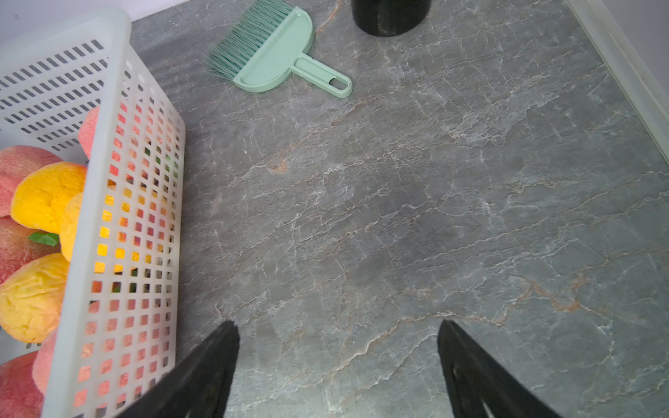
depth reading for pixel <402, 350> = 17.4 centimeters
depth reading for pixel <453, 21> = 25.1 centimeters
depth reading for pixel <124, 336> = 15.7 centimeters
depth reading for pixel <595, 183> = 18.0 centimeters
depth reading for pixel <376, 84> = 24.8 centimeters
depth reading for pixel <340, 285> = 19.6 centimeters
